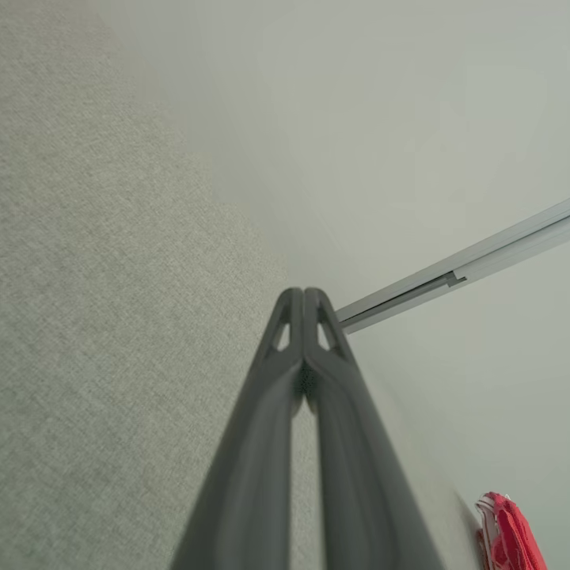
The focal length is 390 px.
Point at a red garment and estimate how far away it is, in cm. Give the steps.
Location: (512, 547)
Edges: (493, 541), (529, 526)
Span in the image = sqrt((529 - 493)**2 + (541 - 526)**2) = 39 px
Physical span ~ 5.2 cm
Depth = focal length * physical span / span in the image = 390 * 5.2 / 39 = 52.0 cm
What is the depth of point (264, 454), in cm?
6.1
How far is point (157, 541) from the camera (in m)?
0.166
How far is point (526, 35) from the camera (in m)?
0.553
